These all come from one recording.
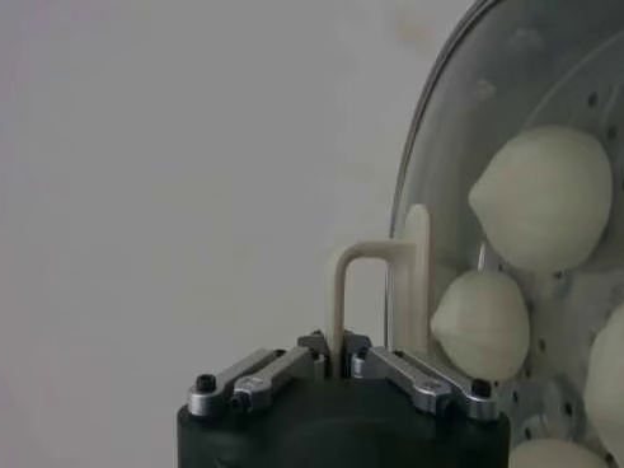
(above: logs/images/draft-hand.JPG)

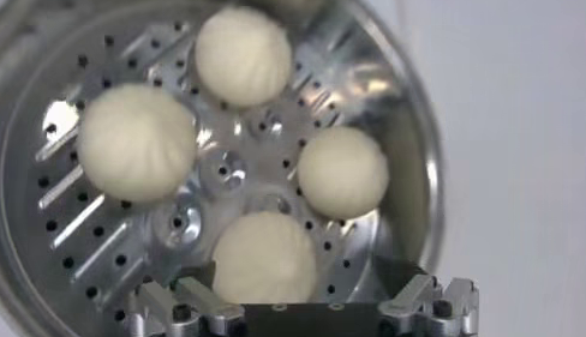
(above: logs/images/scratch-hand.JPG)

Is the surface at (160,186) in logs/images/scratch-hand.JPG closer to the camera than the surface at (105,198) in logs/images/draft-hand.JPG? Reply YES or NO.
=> YES.
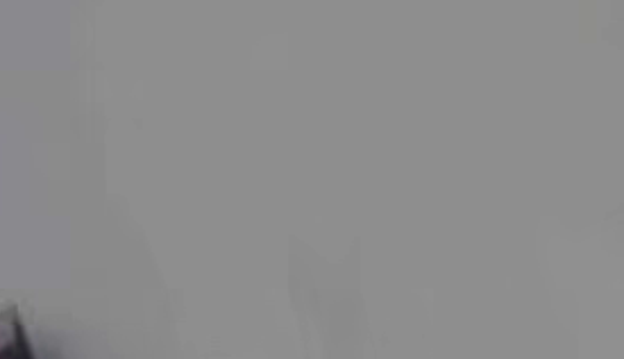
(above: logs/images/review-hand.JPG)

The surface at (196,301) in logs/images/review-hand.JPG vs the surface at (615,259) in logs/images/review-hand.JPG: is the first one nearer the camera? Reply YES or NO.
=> NO.
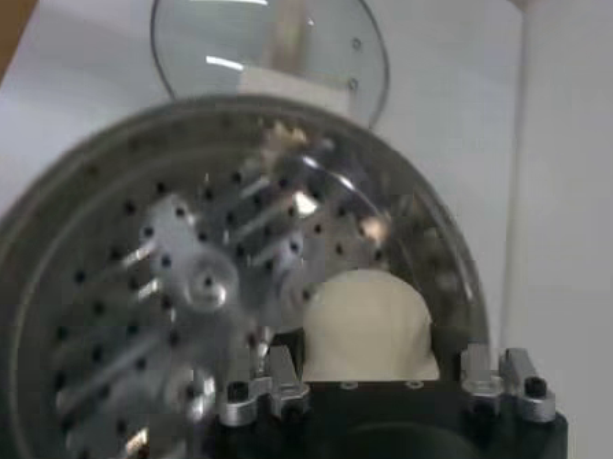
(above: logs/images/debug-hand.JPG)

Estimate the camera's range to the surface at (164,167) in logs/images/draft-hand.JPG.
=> Approx. 51.6 centimetres.
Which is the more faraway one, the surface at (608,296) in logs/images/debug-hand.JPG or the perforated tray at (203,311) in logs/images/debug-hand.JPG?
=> The surface at (608,296) in logs/images/debug-hand.JPG.
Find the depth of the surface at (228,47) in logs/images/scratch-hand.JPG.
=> Approx. 27.8 centimetres.
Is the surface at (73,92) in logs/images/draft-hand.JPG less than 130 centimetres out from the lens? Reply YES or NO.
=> YES.
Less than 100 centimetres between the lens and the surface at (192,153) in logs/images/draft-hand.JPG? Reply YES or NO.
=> YES.
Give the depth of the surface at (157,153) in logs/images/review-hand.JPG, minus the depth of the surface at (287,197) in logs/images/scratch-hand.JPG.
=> 43.1 centimetres.
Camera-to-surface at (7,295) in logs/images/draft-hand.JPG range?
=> Approx. 49.9 centimetres.
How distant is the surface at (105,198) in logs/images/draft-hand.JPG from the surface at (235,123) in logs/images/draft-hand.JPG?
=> Approx. 18.3 centimetres.
